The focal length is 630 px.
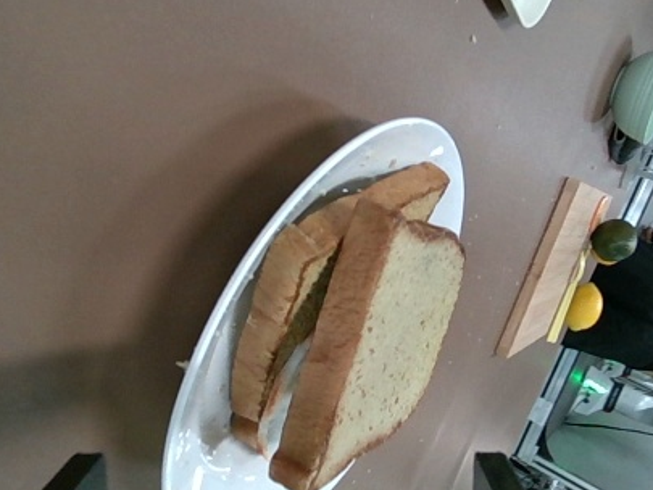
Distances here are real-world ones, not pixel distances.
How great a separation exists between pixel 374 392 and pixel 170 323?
0.304 feet

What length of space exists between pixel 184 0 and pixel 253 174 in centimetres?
7.6

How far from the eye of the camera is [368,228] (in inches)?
9.03

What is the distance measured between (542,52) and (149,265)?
15.16 inches

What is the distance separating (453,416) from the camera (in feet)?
2.374

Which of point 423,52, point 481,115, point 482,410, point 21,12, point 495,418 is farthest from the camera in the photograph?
point 495,418

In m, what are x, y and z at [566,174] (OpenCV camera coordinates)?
(0.283, -0.083, 0.730)

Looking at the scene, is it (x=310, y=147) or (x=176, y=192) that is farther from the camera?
(x=310, y=147)

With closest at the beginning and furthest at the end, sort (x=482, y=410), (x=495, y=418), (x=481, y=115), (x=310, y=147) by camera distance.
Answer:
(x=310, y=147), (x=481, y=115), (x=482, y=410), (x=495, y=418)

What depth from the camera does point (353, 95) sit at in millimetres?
281

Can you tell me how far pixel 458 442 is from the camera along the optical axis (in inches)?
32.09

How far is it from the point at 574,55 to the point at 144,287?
1.586 ft

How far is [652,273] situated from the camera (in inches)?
62.67

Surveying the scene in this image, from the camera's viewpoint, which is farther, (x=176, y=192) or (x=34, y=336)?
(x=176, y=192)

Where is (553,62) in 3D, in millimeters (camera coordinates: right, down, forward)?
(190, -153, 515)

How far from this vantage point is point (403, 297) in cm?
26.4

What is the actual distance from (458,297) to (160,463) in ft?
1.128

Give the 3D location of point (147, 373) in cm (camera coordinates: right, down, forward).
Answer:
(-6.7, 4.8, 23.6)

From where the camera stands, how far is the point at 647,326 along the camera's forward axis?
162.7 centimetres

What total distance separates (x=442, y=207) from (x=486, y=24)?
122 millimetres

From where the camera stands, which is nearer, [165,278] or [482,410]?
[165,278]

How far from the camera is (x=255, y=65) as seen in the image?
0.219 m

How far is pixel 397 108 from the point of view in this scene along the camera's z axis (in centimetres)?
32.0
